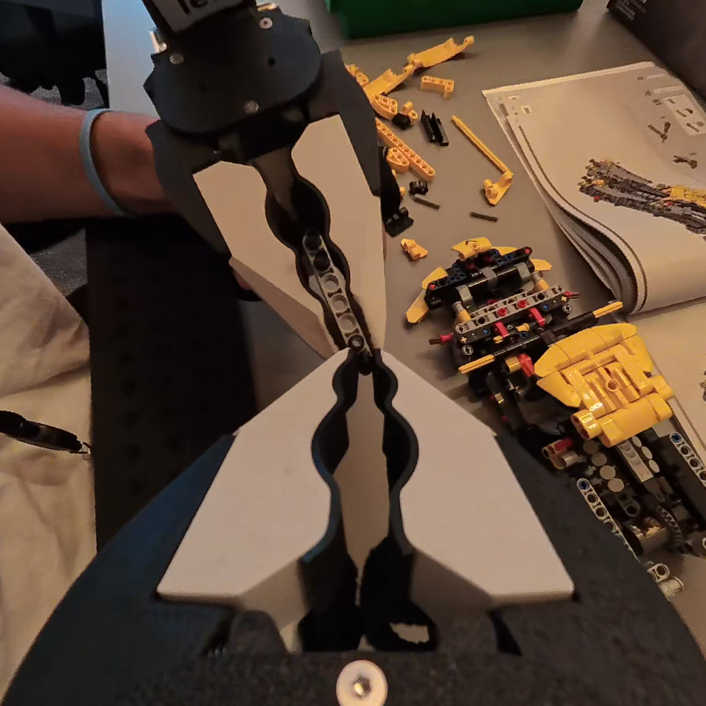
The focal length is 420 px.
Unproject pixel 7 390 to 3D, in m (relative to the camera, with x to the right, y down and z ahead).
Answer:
(-0.213, 0.025, 0.270)

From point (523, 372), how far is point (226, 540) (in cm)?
23.9

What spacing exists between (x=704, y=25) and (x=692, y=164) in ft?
0.475

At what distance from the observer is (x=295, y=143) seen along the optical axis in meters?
0.183

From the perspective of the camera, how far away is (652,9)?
45.5 cm

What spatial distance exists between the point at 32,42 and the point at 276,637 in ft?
3.702

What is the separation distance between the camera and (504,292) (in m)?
0.314

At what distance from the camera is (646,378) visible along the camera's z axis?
224mm

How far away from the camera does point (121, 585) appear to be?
0.063 meters

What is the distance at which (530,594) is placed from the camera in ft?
0.192

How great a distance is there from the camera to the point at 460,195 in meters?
0.377

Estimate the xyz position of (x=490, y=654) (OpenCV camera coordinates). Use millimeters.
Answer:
(18, 40, 51)

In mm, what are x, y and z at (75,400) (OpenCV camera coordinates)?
(-185, 34, 290)

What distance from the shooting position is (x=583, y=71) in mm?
454

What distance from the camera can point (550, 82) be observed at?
444 millimetres

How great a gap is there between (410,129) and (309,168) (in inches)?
11.01

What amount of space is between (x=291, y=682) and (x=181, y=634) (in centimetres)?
1.9

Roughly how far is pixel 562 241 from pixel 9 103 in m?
0.405
